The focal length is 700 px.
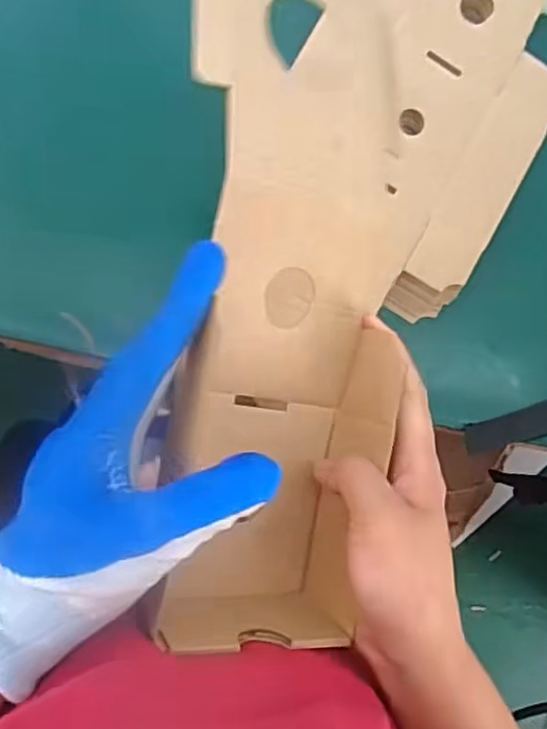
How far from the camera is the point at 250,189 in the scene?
0.32 meters

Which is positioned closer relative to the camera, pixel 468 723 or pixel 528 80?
pixel 468 723

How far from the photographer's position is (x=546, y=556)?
1.30 meters

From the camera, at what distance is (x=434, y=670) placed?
30.2 cm

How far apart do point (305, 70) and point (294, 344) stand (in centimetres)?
13.6

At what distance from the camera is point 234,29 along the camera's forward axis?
33.8 cm

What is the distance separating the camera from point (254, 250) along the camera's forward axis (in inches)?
12.97

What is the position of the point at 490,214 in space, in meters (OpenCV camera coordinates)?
(0.167, -0.114, 0.537)

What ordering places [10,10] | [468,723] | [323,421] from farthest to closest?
[10,10] > [323,421] > [468,723]

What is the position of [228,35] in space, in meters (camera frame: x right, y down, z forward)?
(-0.020, -0.150, 0.335)

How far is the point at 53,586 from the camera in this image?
0.27 metres

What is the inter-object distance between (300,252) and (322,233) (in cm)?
1.6

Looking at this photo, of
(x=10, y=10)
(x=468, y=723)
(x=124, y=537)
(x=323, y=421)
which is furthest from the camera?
(x=10, y=10)

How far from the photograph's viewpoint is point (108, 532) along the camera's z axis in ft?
0.90

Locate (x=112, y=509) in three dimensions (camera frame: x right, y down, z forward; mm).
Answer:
(-63, 58, 275)

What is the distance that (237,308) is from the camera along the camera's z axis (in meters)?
0.33

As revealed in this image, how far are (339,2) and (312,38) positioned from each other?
0.04 m

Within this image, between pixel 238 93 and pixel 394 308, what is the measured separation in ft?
0.83

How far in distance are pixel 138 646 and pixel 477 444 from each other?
33.0 cm

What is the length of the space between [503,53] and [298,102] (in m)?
0.29

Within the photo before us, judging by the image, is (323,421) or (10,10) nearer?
(323,421)

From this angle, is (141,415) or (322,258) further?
(322,258)

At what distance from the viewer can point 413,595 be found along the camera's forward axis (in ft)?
0.98
